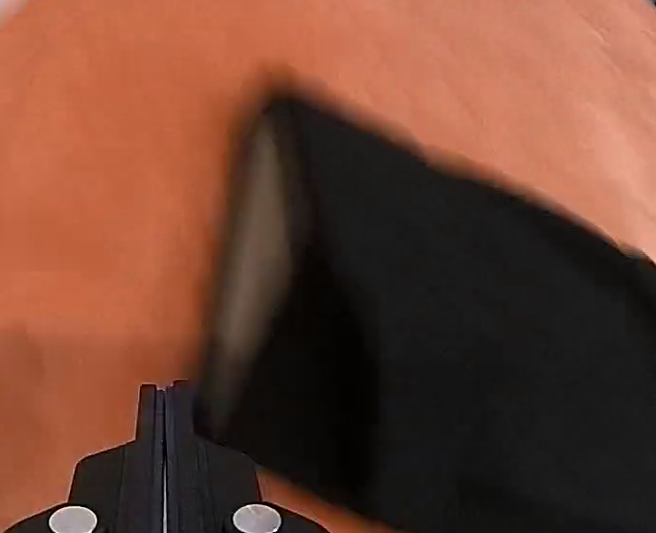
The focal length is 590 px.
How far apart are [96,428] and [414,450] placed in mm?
119

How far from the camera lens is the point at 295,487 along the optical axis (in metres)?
0.190

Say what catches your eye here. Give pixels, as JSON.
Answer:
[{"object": "pants", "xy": [471, 339]}]

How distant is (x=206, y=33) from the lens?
279 millimetres

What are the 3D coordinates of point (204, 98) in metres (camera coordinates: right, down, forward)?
(-0.053, -0.076, 0.256)

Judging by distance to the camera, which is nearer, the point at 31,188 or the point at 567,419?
the point at 31,188

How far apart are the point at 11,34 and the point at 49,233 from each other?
3.82 inches

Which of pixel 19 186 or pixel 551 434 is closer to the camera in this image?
pixel 19 186

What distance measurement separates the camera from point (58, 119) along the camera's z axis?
20.6cm

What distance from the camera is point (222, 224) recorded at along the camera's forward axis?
0.746 ft

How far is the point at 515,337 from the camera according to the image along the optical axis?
28.4cm

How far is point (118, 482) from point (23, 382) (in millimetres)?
91

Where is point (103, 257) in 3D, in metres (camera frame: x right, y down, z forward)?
(-0.076, -0.003, 0.193)

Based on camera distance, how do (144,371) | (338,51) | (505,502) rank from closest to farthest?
(144,371), (505,502), (338,51)

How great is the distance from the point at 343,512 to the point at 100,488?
0.421 ft

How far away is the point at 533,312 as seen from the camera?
301mm

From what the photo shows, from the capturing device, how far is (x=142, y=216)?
20.9 centimetres

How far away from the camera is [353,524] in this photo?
19.5 cm
